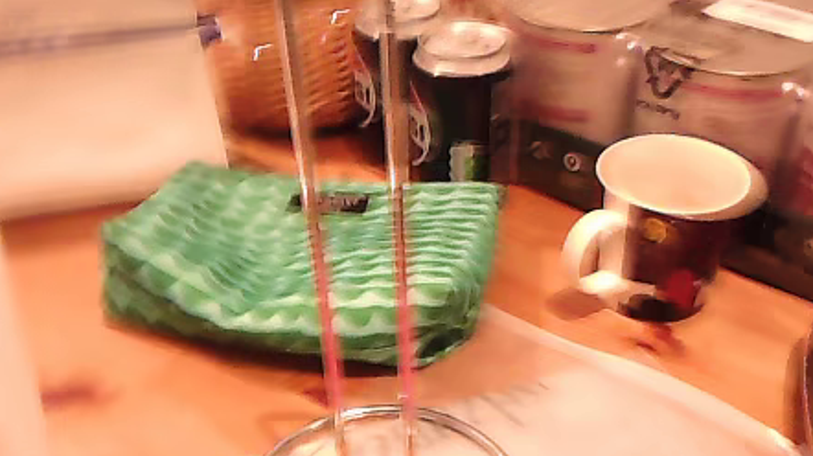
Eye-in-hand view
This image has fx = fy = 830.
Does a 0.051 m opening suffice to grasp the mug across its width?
no
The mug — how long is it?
0.106 m
